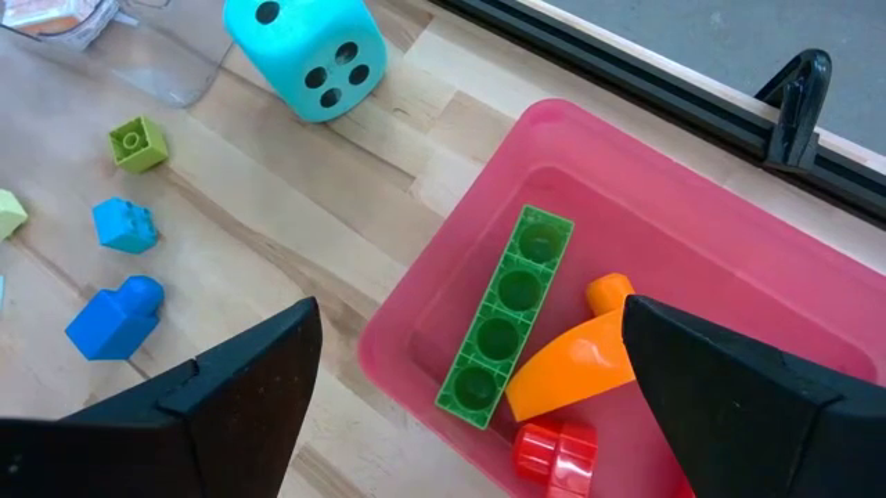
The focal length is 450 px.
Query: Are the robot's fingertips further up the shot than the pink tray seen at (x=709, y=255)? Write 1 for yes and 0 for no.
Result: 0.
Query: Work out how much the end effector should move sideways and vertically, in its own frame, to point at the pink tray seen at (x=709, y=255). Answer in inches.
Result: To line the gripper up with the pink tray seen at (x=709, y=255) in its own frame, it should move 6.3 in to the right and 1.9 in down.
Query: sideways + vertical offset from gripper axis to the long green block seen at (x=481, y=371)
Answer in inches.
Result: Move the gripper 0.5 in to the right and 3.9 in down.
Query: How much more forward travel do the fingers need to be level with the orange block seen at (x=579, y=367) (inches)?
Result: That'd be 4.4 in.
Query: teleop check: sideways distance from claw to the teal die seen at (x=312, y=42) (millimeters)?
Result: 90 mm to the left or so.
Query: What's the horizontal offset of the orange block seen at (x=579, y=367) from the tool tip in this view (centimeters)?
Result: I'd say 6.5 cm to the right.
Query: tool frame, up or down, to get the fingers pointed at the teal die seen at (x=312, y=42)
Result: To aim directly at the teal die seen at (x=312, y=42), the end effector must shift, in its own frame, up.
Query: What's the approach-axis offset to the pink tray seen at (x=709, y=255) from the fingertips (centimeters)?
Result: Estimated 16.7 cm.
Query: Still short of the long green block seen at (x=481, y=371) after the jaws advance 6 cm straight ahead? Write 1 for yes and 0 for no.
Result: 1
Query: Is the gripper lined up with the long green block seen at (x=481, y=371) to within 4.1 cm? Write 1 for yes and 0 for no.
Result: 0
